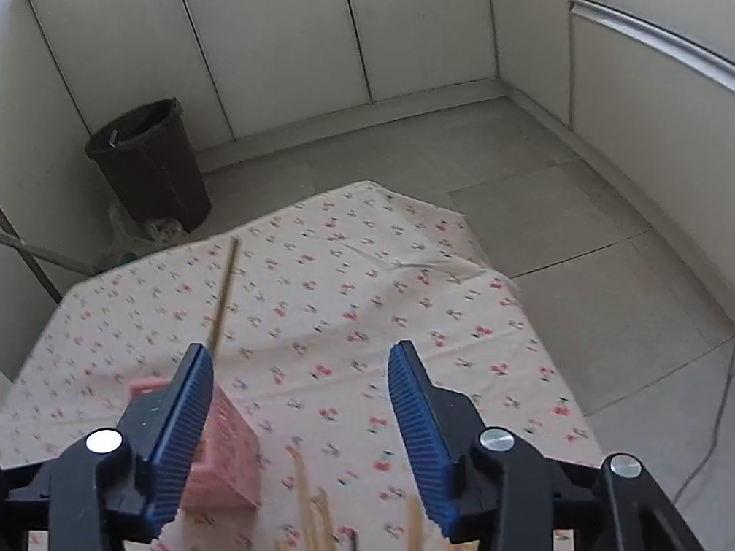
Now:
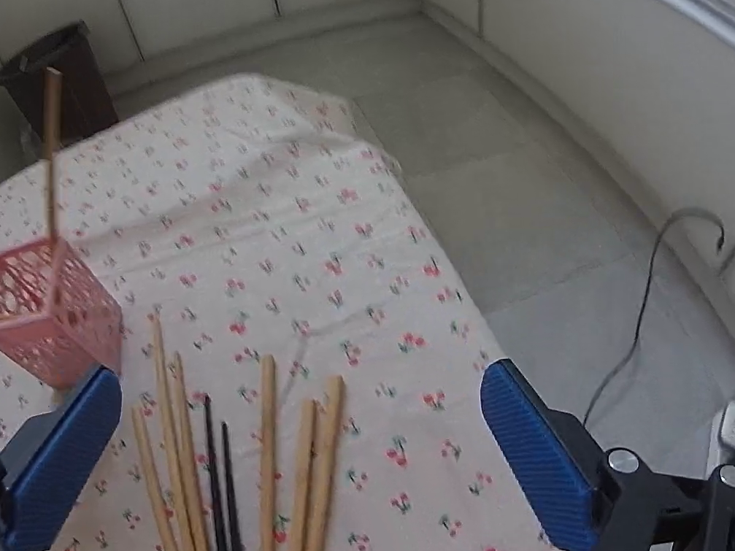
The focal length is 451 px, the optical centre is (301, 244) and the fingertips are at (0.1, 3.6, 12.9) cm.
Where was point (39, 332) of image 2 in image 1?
[196, 479]
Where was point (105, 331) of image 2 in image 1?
[247, 465]
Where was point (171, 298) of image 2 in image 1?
[312, 431]
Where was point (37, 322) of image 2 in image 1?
[197, 473]
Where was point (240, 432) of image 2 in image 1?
out of view
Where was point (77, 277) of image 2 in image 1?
[226, 418]
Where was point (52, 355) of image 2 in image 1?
[198, 491]
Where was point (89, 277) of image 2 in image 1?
[233, 413]
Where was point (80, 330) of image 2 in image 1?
[231, 472]
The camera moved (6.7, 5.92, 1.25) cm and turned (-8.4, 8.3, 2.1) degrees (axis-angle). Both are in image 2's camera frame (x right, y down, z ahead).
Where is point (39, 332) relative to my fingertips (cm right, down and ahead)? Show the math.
Same point in image 1: (196, 479)
Lens distortion: too large to triangulate
Depth ≈ 25.3 cm
Right of the camera ≈ -17.1 cm
Down from the camera ≈ 5.7 cm
From the fingertips = (right, down, depth) - fingertips = (-17.1, 5.7, 25.3) - (0.1, 3.6, 12.9) = (-17.2, 2.1, 12.4) cm
Between the fingers? no
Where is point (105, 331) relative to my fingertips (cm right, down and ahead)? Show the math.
Same point in image 1: (247, 465)
Lens distortion: too large to triangulate
Depth ≈ 31.9 cm
Right of the camera ≈ -15.1 cm
Down from the camera ≈ 6.7 cm
From the fingertips = (right, down, depth) - fingertips = (-15.1, 6.7, 31.9) - (0.1, 3.6, 12.9) = (-15.2, 3.1, 19.0) cm
Between the fingers? no
